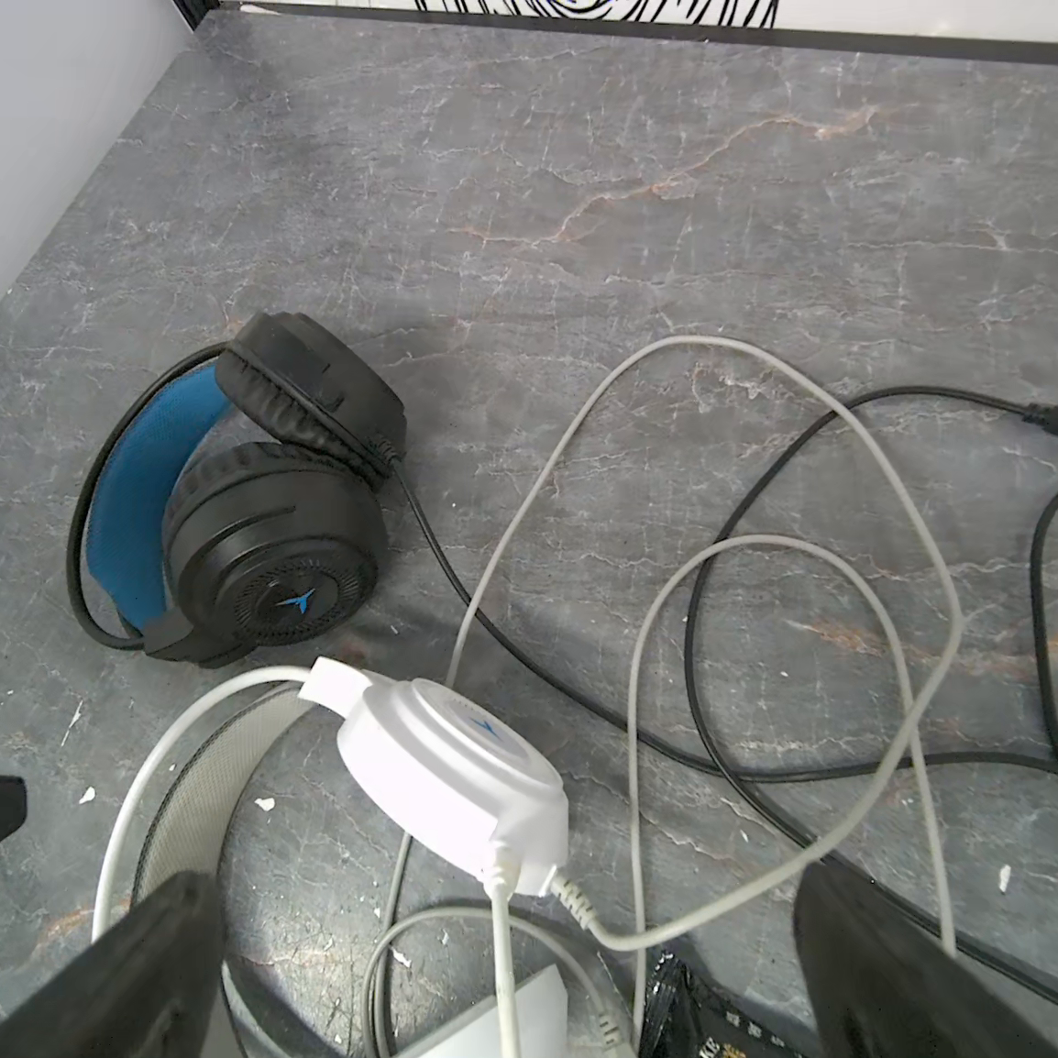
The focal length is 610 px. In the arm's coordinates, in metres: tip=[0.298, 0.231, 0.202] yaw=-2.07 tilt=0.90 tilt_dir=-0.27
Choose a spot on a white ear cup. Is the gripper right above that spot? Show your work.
White ear cup: at (457, 773)
Spot straight below the gripper: (620, 851)
Offset right in the image ≈ -0.046 m
Offset up in the image ≈ 0.025 m
Image right, in the arm's axes = (cos(yaw), sin(yaw)) = (cos(-2.07), sin(-2.07)) = (-0.479, -0.878)
Image up, in the arm's axes = (-sin(yaw), cos(yaw)) = (0.878, -0.479)
Move = offset right · image right + offset up · image up = -0.046 · (-0.479, -0.878) + 0.025 · (0.878, -0.479) = (0.044, 0.028) m
Goal = tip + move = (0.298, 0.231) + (0.044, 0.028) = (0.342, 0.259) m
Length of the move = √(0.044² + 0.028²) = 0.052 m
Lined up (within 0.02 m)? 0.052 ≥ 0.02, so no
